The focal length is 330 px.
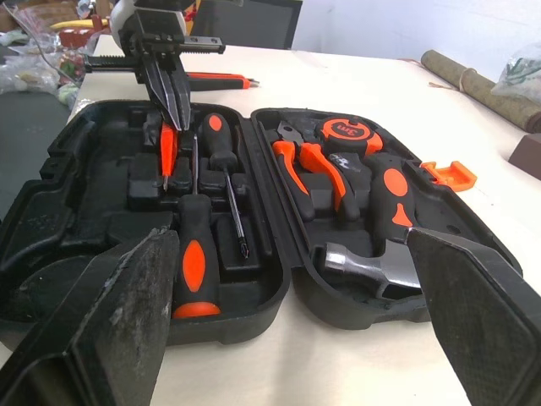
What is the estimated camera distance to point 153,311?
77 mm

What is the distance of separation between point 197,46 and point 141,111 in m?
0.081

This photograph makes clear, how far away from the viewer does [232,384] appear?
0.142 meters

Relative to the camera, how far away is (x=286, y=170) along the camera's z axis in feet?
0.814

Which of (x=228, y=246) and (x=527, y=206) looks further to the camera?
(x=527, y=206)

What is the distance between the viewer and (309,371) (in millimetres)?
152

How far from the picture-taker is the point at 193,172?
0.786 feet

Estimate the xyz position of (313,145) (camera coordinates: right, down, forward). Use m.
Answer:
(0.037, -0.050, 0.289)

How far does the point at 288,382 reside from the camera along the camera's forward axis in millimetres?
146

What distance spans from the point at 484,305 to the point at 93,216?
0.212 m

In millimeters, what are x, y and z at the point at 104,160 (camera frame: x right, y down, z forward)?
(-130, -34, 258)

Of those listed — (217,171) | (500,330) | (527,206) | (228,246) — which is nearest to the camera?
(500,330)

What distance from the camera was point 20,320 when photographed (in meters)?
0.141

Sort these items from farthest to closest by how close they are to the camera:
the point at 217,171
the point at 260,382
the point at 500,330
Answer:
1. the point at 217,171
2. the point at 260,382
3. the point at 500,330

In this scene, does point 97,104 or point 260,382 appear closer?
point 260,382

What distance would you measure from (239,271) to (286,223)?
0.041 meters

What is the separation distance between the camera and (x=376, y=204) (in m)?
0.233

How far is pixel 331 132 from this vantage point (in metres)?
0.311

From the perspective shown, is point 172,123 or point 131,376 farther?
point 172,123

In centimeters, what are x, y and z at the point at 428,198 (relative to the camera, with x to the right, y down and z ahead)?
(12.1, -0.4, 25.1)

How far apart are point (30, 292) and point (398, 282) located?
18.1cm

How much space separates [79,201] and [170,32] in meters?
0.174

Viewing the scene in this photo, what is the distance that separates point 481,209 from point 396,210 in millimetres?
130
